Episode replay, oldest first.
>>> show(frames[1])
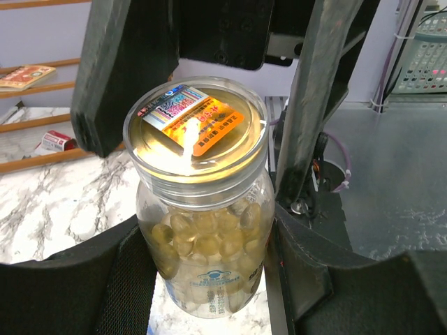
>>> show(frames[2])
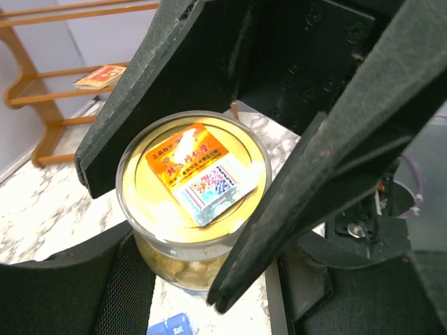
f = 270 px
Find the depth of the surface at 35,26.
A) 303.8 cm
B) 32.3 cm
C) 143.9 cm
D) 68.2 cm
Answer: D
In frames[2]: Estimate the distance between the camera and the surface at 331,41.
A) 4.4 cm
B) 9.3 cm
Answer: B
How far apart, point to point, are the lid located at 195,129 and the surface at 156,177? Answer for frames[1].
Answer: 1.5 cm
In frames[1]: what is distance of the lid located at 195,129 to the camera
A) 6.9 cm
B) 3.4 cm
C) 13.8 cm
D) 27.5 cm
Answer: A
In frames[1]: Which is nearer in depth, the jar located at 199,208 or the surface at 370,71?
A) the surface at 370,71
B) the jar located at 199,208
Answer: B
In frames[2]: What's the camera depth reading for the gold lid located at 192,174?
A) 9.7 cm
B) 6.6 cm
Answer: B
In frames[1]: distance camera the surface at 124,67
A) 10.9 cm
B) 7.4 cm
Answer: B
